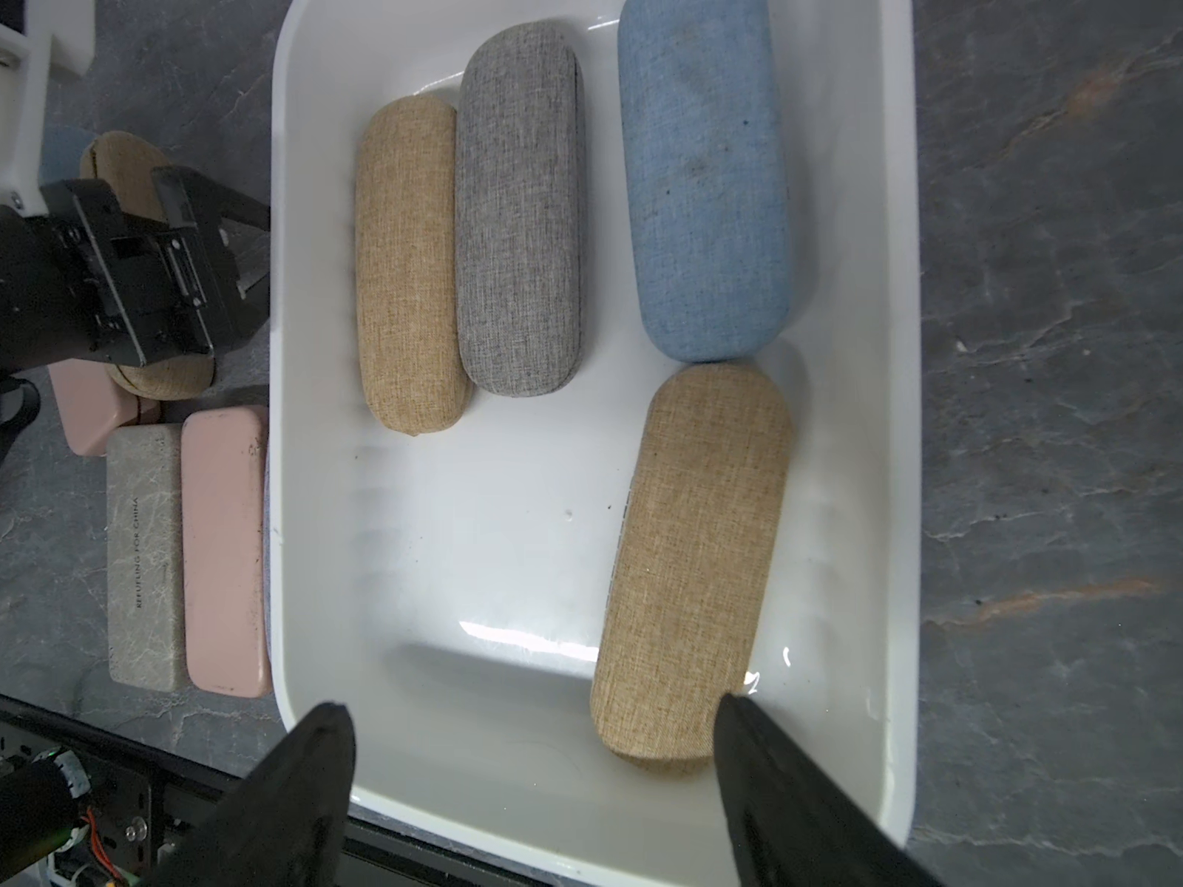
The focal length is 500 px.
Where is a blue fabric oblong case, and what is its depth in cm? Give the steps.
Pixel: (703, 143)
Opposite edges: (627, 184), (784, 171)
Size in pixels = √((784 − 627)² + (184 − 171)²) = 158 px
Physical size ≈ 6.0 cm
Distance = focal length × physical size ÷ size in pixels = 500 × 6.0 ÷ 158 = 19.0 cm
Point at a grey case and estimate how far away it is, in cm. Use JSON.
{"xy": [520, 145], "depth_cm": 22.0}
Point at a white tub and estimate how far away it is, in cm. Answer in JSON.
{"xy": [446, 540], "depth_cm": 27.4}
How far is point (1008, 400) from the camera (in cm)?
19.2
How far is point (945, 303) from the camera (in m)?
0.20
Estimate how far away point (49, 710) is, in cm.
42.1
